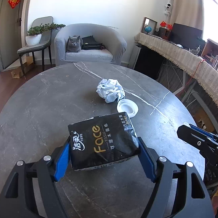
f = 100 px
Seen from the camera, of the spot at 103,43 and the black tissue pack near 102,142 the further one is the spot at 103,43.
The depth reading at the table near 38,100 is seventeen centimetres.
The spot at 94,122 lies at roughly eleven centimetres from the camera.
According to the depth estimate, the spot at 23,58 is one hundred twelve centimetres from the camera.
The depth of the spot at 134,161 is thirteen centimetres.
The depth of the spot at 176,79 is one hundred eighteen centimetres.
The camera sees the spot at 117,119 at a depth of twelve centimetres.
